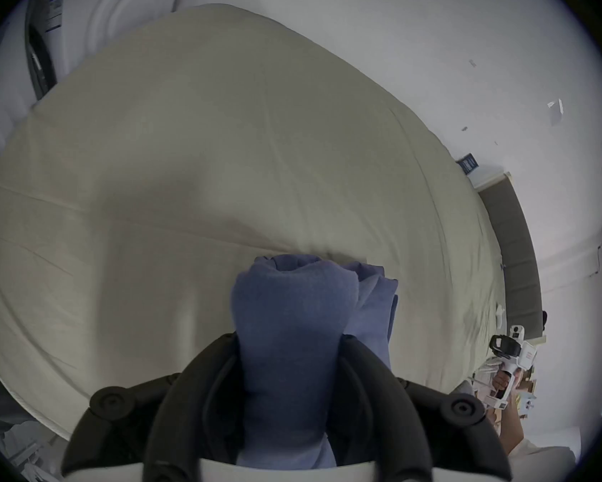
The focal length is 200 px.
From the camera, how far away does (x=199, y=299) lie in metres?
0.159

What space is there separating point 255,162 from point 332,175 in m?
0.116

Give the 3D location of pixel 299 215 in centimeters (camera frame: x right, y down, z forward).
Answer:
(-0.2, -3.0, 23.6)

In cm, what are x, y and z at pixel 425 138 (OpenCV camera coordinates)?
(53.6, -43.6, 69.4)

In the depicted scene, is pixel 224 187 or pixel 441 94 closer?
pixel 224 187

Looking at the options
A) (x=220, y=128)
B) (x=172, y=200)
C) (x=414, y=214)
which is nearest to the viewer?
(x=172, y=200)

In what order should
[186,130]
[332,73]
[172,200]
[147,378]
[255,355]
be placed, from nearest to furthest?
[255,355] < [147,378] < [172,200] < [186,130] < [332,73]

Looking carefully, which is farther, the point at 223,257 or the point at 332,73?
the point at 332,73

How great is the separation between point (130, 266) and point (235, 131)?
19.7 centimetres

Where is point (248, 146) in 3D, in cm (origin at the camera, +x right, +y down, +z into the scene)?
(-6.4, -11.8, 22.9)

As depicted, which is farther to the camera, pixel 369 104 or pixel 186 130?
pixel 369 104

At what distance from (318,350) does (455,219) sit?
0.705 m

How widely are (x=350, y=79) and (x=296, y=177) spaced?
533 mm

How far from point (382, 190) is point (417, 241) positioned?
0.124 metres

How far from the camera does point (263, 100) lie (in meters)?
0.268

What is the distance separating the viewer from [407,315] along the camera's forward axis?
11.32 inches

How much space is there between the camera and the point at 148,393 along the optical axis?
1.88 inches

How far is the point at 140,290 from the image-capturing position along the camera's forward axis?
13.4cm

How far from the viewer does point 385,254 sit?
0.967 ft

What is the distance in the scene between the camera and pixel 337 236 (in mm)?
256

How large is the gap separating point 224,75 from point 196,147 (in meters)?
0.178

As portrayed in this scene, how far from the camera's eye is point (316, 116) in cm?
31.8

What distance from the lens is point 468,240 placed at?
1.942 feet
